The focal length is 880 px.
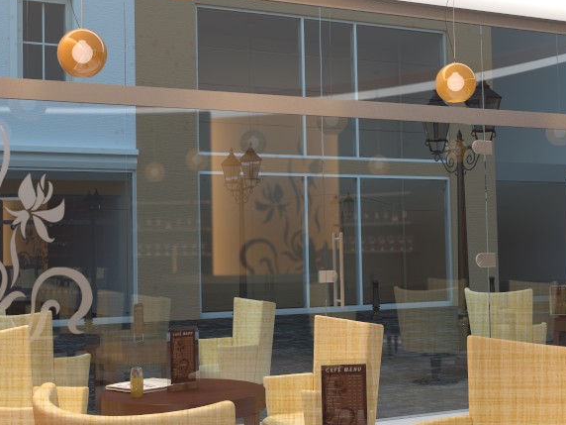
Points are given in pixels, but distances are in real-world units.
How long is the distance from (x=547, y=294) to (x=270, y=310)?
2.81 m

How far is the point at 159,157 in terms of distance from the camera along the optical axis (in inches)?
256

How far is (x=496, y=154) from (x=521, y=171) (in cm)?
33

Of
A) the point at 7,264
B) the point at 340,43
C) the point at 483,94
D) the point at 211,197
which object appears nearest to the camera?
the point at 7,264

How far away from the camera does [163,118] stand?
653cm

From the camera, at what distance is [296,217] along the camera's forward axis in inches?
275

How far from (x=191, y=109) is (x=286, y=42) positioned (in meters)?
1.00

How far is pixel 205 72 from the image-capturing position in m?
6.70

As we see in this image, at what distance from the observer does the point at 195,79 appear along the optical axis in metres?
6.66

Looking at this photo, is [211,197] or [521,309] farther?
[521,309]

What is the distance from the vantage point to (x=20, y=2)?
20.0 ft

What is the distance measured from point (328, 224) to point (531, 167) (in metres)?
2.20

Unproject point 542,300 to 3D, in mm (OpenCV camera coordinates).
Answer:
(2365, 802, 8052)

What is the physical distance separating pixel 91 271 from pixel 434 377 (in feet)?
10.2

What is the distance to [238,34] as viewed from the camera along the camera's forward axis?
22.4 feet

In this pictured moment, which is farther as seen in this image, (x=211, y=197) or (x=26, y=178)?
(x=211, y=197)

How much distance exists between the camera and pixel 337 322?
17.2 ft

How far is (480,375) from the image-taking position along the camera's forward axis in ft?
12.6

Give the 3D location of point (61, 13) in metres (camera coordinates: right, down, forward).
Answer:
(-1.58, -1.42, 6.23)

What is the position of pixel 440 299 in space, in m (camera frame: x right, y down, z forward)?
(1.35, 0.75, 7.55)

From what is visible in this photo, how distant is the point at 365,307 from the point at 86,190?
2481mm

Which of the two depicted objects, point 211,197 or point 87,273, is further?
point 211,197

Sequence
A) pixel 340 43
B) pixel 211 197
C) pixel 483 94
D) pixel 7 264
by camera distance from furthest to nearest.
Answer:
1. pixel 483 94
2. pixel 340 43
3. pixel 211 197
4. pixel 7 264
